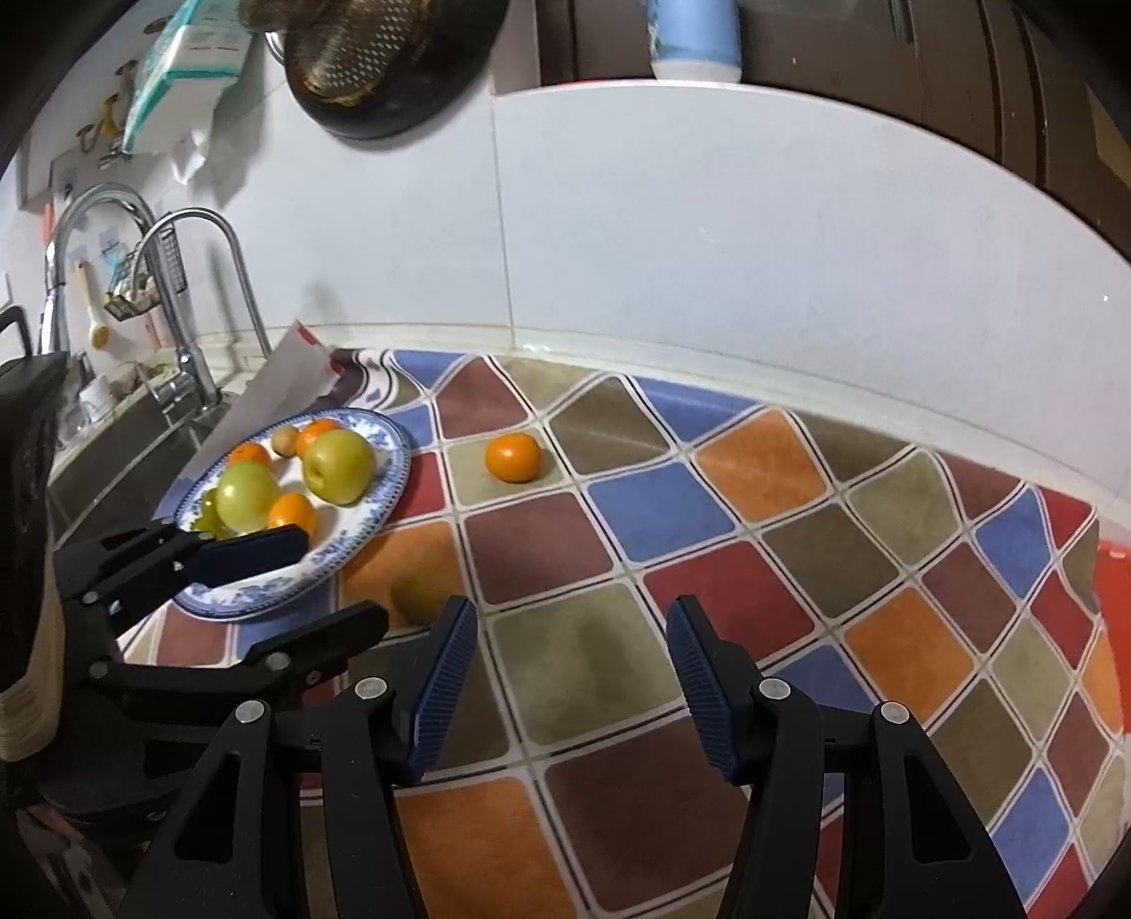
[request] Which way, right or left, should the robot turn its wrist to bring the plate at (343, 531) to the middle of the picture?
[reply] left
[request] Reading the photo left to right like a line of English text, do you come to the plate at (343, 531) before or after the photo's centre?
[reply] before
